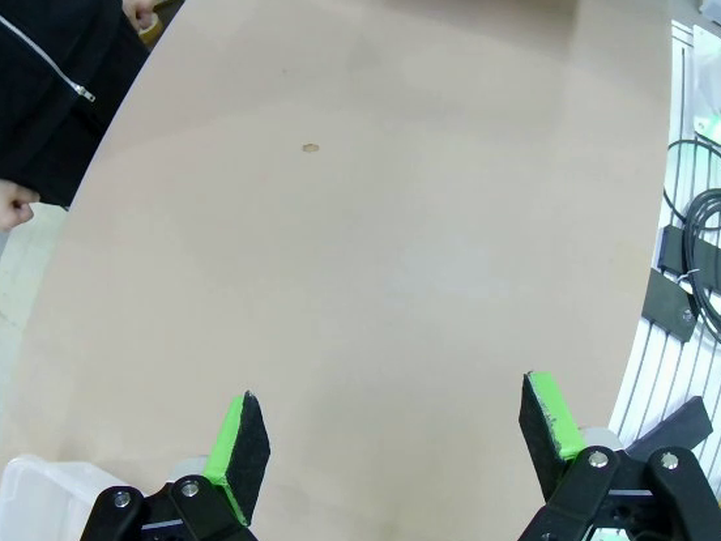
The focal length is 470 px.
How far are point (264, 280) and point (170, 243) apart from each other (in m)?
0.11

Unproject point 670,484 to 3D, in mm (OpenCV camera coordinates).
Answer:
(66, 46, 78)

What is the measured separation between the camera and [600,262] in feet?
1.35

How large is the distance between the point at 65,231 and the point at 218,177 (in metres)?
0.19

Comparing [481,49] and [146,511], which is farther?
[481,49]

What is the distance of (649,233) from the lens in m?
0.41

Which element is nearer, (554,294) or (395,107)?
(554,294)

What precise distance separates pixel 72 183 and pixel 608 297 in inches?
28.83

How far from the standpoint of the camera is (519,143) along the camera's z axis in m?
0.44

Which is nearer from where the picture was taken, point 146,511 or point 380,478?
point 146,511

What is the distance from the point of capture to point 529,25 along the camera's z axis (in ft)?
1.51

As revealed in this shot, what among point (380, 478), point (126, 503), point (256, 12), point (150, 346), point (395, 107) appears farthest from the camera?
point (256, 12)

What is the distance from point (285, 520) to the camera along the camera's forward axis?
38.6cm

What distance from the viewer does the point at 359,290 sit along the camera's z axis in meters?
0.42

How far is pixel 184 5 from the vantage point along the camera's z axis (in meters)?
0.50

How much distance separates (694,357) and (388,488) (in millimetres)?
452

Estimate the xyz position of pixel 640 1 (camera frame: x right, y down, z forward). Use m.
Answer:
(0.362, -0.344, 0.462)

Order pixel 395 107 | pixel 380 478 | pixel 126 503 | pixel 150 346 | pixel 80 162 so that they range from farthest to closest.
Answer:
pixel 80 162 > pixel 395 107 > pixel 150 346 > pixel 380 478 > pixel 126 503

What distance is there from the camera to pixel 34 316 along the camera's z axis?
17.15 inches

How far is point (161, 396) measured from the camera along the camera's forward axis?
1.355 ft

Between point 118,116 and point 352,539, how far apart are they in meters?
0.51

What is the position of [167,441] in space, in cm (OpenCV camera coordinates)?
(-18.3, 16.3, 40.5)

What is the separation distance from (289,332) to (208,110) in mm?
249
